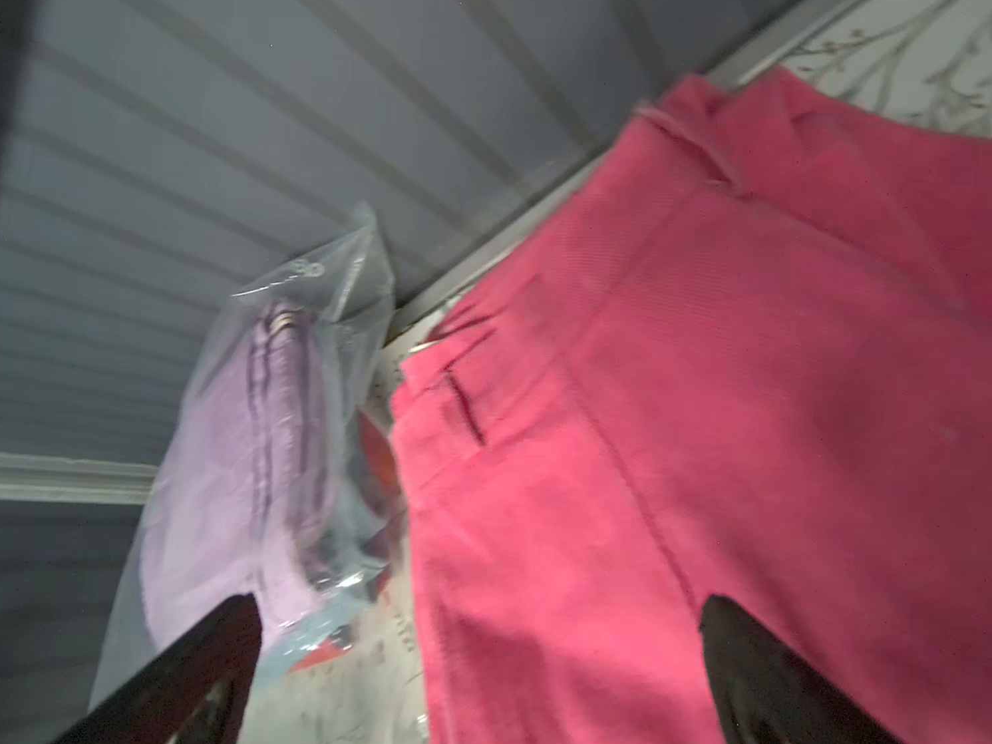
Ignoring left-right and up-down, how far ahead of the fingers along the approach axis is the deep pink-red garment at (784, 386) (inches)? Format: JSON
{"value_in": 2.3}
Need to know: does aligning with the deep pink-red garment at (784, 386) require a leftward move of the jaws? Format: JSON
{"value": false}
